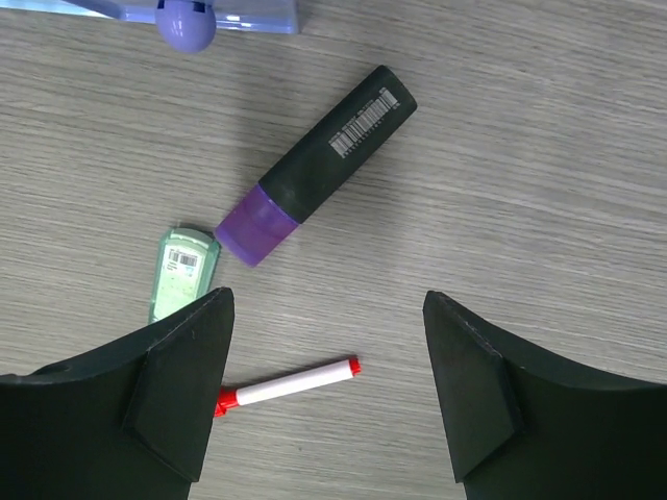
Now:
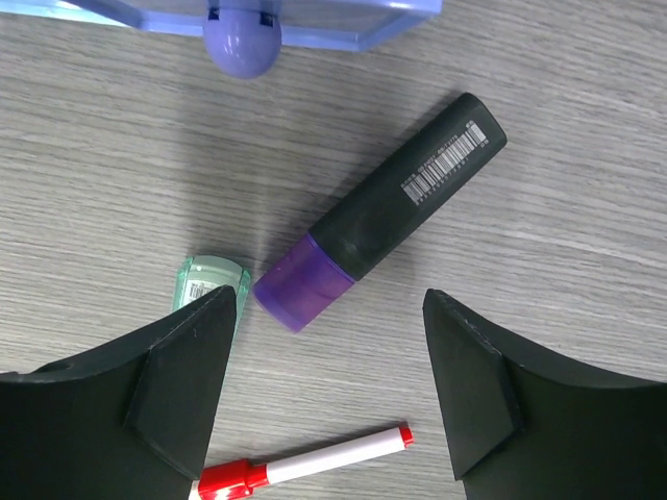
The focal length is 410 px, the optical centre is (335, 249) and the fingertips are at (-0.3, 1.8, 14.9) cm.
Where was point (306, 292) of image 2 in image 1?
[257, 232]
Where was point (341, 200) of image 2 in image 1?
[283, 156]
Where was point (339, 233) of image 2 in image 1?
[280, 182]
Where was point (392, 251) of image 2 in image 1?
[329, 199]
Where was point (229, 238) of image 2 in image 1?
[198, 190]
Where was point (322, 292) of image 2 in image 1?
[270, 232]
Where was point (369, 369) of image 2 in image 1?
[320, 306]
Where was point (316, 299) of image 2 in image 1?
[265, 238]
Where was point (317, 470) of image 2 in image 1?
[279, 394]
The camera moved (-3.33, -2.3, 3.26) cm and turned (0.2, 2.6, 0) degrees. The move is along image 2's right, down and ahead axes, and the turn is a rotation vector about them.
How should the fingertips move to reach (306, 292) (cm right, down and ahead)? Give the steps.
Same point in image 1: (257, 232)
Lens distortion: small
Corrected for the turn = (257, 232) rotated by (-0.2, -2.6, 0) degrees = (238, 233)
Shift in x = 238 - 306 = -68 px
Pixels from centre = 238 - 335 = -97 px
Depth = (focal length * move right - pixels from centre * move ahead) / shift = (410 * (-3.33) - (-97) * 3.26) / (-68) = (-1365.3 - (-316.22)) / (-68) = -1049.08 / (-68) = 15.4 cm
Right of the camera = (x - centre x) * depth / focal length = (306 - 335) * 15.4 / 410 = -1.1 cm
Down from the camera = (y - centre y) * depth / focal length = (292 - 249) * 15.4 / 410 = 1.6 cm
From the fingertips = (right, down, depth) - fingertips = (-1.1, 1.6, 15.4) - (-0.3, 1.8, 14.9) = (-0.8, -0.2, 0.5) cm
Would closing now pinch that exact spot? yes
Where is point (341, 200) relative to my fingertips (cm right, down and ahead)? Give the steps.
Same point in image 1: (283, 156)
Lens distortion: small
Corrected for the turn = (283, 156) rotated by (-0.2, -2.6, 0) degrees = (264, 157)
Shift in x = 264 - 341 = -77 px
Pixels from centre = 264 - 335 = -71 px
Depth = (focal length * move right - pixels from centre * move ahead) / shift = (410 * (-3.33) - (-71) * 3.26) / (-77) = (-1365.3 - (-231.46)) / (-77) = -1133.84 / (-77) = 14.7 cm
Right of the camera = (x - centre x) * depth / focal length = (341 - 335) * 14.7 / 410 = 0.2 cm
Down from the camera = (y - centre y) * depth / focal length = (200 - 249) * 14.7 / 410 = -1.8 cm
From the fingertips = (right, down, depth) - fingertips = (0.2, -1.8, 14.7) - (-0.3, 1.8, 14.9) = (0.5, -3.6, -0.2) cm
Would closing now pinch that exact spot? no
